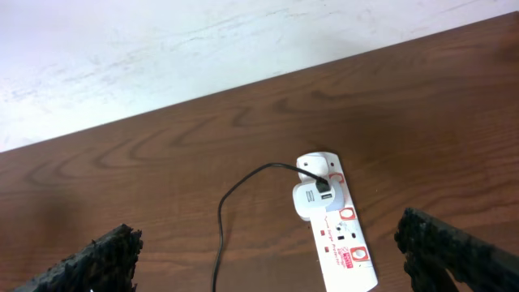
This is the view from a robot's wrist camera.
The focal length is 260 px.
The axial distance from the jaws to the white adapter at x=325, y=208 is 0.211 metres.
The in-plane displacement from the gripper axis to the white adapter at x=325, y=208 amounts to 0.089 metres to the right and 0.150 metres down.
